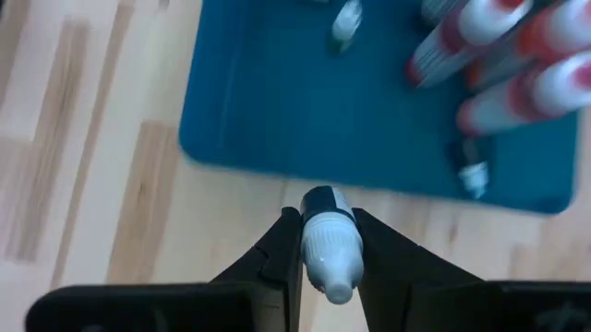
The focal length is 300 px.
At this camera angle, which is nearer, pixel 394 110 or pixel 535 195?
pixel 535 195

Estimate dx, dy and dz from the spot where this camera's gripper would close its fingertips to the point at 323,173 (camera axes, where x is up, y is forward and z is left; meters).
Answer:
(0.013, 0.143, -0.013)

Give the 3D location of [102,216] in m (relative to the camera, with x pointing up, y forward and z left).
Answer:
(-0.041, 0.252, 0.163)

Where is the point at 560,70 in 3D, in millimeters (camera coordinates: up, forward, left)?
(53, 163, -145)

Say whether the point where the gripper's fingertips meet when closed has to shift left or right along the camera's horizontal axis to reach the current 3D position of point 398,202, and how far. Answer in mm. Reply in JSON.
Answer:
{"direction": "right", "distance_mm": 76}

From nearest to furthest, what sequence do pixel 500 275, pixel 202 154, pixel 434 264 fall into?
pixel 434 264 < pixel 202 154 < pixel 500 275

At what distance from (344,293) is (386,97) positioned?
0.711ft

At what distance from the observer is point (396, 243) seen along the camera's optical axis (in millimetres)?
76

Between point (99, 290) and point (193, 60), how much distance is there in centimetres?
17.9

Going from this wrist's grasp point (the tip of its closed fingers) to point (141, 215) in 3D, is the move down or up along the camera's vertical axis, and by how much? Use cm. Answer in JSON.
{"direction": "down", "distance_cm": 2.2}

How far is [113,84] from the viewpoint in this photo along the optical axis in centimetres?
25.7

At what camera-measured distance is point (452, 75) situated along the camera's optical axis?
258 mm

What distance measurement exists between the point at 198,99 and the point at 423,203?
196mm

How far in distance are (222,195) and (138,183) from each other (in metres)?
0.07

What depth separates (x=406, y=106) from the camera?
0.842 feet

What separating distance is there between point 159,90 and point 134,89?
0.072ft

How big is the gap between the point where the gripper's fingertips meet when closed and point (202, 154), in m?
0.12

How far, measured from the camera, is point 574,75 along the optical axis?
15.8 centimetres

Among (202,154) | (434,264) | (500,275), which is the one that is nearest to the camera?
(434,264)

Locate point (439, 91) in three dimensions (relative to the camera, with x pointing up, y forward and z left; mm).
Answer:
(65, 257, -123)

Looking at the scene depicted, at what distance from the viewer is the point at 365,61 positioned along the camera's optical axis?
0.847ft

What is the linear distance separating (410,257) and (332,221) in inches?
0.92

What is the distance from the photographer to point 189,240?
0.821 feet

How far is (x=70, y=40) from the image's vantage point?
10.18 inches

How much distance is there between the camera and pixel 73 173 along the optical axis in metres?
0.25

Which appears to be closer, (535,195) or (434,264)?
(434,264)

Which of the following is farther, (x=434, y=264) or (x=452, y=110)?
(x=452, y=110)
